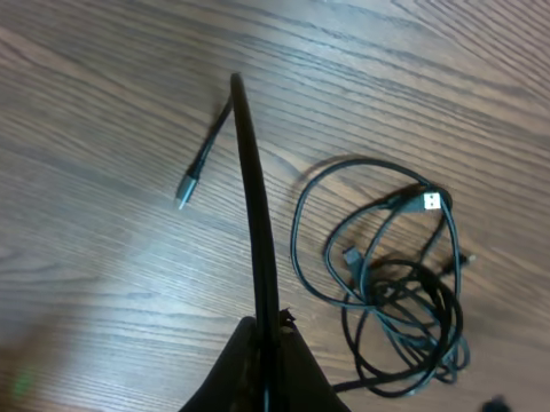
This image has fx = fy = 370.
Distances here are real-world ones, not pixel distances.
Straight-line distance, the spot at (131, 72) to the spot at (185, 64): four centimetres.
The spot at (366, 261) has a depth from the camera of thirty-two centimetres.
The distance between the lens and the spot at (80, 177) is twenty-eight centimetres.
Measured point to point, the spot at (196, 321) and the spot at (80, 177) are sixteen centimetres apart.
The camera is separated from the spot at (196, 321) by thirty-four centimetres.
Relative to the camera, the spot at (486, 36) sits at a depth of twenty-six centimetres.
